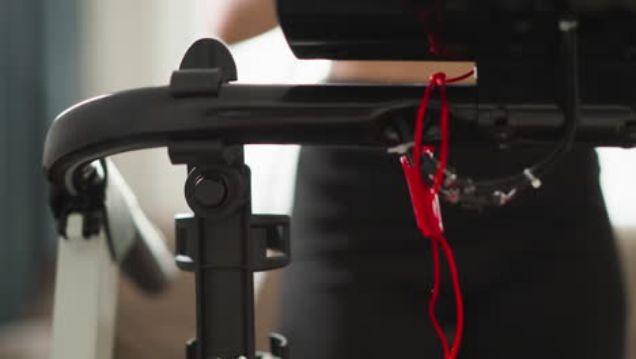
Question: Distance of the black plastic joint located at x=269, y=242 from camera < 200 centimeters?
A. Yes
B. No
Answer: A

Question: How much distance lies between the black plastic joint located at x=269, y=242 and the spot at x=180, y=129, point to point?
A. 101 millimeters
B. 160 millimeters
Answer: A

